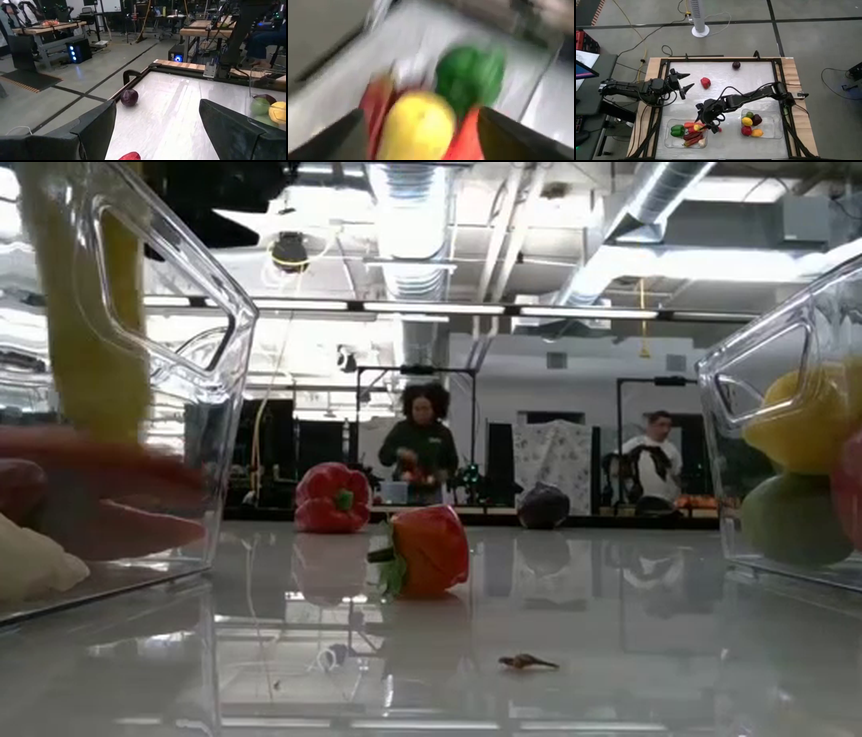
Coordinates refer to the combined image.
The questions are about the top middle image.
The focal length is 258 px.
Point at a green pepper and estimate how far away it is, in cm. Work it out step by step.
Location: (471, 74)
Endpoints: (452, 47), (492, 104)
Size in pixels = √((492 - 452)² + (104 - 47)²) = 70 px
Real size ≈ 7.5 cm
Depth = focal length × real size / size in pixels = 258 × 7.5 / 70 = 27.6 cm
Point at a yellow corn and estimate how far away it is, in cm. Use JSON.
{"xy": [411, 142], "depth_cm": 19.1}
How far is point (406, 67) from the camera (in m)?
0.352
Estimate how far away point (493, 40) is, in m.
0.392
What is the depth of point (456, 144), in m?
0.250
